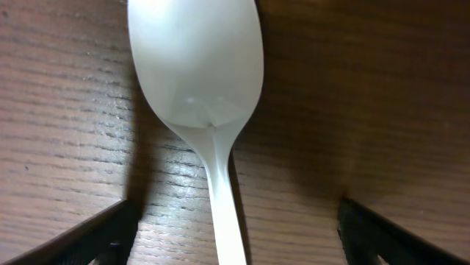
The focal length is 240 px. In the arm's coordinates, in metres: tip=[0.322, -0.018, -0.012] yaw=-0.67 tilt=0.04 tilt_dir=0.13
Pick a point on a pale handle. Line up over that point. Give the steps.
Pale handle: pixel (229, 241)
Going straight down, the gripper lands at: (232, 216)
Error right in the image: about -0.001 m
Error up in the image: about -0.015 m
Image right, in the arm's axes = (cos(yaw), sin(yaw)) = (cos(-0.67), sin(-0.67)) = (0.784, -0.621)
Image up, in the arm's axes = (-sin(yaw), cos(yaw)) = (0.621, 0.784)
Move = error right * image right + error up * image up = -0.001 * (0.784, -0.621) + (-0.015) * (0.621, 0.784) = (-0.010, -0.011) m
Goal = tip + move = (0.322, -0.018) + (-0.010, -0.011) = (0.312, -0.029) m
Length of the move = sqrt((-0.010)^2 + (-0.011)^2) = 0.015 m
Lined up already (within 0.02 m)? 0.015 < 0.02, so yes
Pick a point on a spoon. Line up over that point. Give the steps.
Spoon: pixel (196, 43)
Going straight down, the gripper lands at: (232, 216)
Error right in the image: about -0.011 m
Error up in the image: about 0.065 m
Image right, in the arm's axes = (cos(yaw), sin(yaw)) = (cos(-0.67), sin(-0.67)) = (0.784, -0.621)
Image up, in the arm's axes = (-sin(yaw), cos(yaw)) = (0.621, 0.784)
Move = error right * image right + error up * image up = -0.011 * (0.784, -0.621) + 0.065 * (0.621, 0.784) = (0.032, 0.058) m
Goal = tip + move = (0.322, -0.018) + (0.032, 0.058) = (0.354, 0.040) m
Length of the move = sqrt(0.032^2 + 0.058^2) = 0.066 m
Lined up already (within 0.02 m)? 0.066 >= 0.02, so no
